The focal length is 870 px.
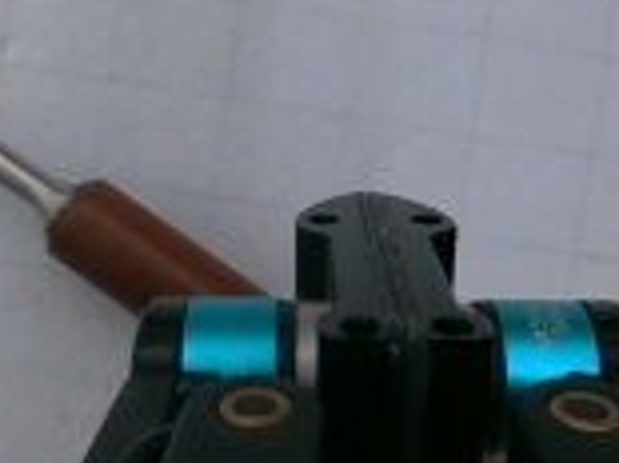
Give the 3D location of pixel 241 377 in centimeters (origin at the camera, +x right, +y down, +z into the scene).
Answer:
(-0.6, 1.2, 7.0)

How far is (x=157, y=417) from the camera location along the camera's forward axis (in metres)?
0.071

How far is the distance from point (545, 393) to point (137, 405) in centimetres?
3.3

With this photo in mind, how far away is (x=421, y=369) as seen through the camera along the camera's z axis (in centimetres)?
7.1

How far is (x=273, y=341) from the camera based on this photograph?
0.244 feet

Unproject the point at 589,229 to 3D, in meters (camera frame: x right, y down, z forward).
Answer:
(0.054, 0.000, 0.170)

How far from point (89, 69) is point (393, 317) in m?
0.116

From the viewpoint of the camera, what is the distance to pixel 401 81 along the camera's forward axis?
170 millimetres

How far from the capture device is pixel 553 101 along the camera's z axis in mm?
170

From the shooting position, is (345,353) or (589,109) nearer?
(345,353)

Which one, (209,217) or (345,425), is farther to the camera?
(209,217)

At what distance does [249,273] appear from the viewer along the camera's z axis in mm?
171

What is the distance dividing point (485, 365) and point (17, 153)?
0.126 m

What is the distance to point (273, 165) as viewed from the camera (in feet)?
0.560

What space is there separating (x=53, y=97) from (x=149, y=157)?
23mm

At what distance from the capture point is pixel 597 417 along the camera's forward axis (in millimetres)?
68

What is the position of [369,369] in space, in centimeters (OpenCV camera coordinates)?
(0.5, 1.1, 7.2)

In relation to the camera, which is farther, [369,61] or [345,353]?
[369,61]

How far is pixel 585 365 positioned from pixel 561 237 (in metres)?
0.100

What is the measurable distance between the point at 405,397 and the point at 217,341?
1.6 cm

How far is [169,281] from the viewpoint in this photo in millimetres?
152
